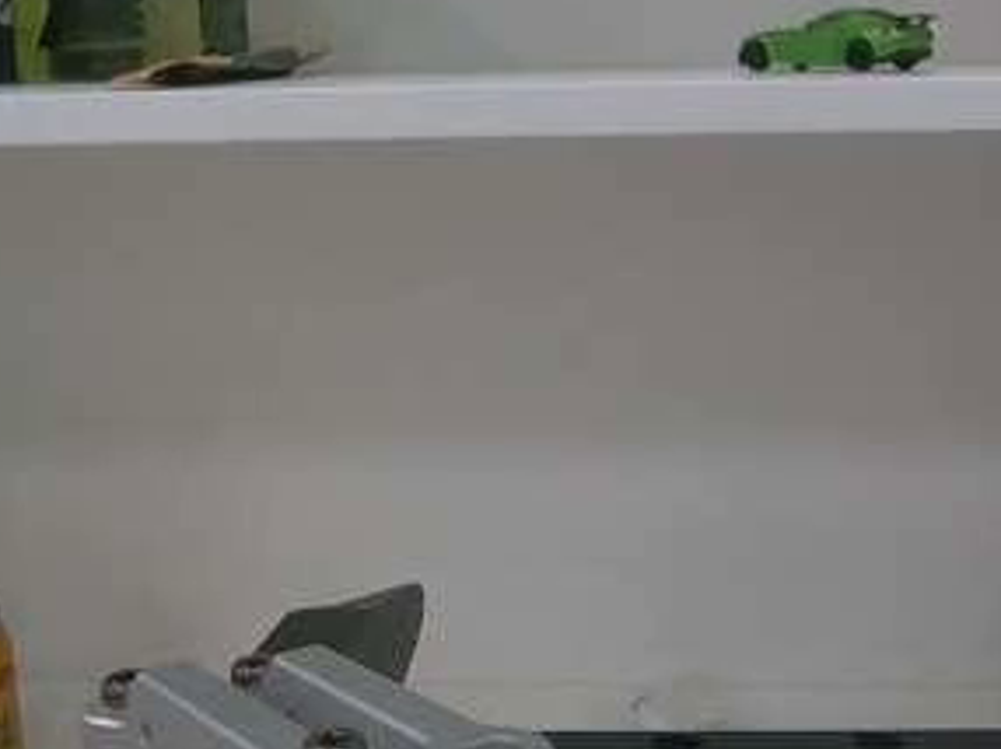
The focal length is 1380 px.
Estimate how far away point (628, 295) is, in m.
0.731
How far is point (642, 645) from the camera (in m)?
0.769
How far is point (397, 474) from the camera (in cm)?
75.7
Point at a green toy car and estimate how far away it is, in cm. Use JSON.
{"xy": [855, 40], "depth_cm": 53.1}
